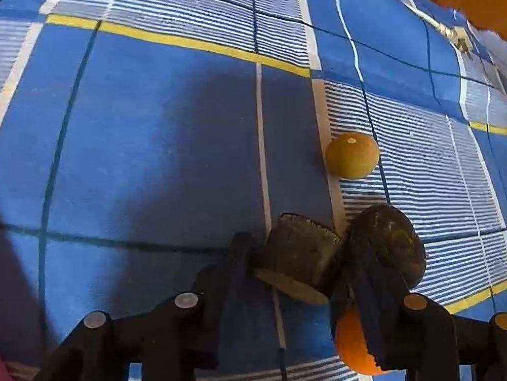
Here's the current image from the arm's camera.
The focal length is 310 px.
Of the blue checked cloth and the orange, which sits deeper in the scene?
The blue checked cloth
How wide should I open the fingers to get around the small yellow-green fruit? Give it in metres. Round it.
About 0.03 m
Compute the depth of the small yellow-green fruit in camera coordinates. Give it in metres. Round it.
About 0.16 m
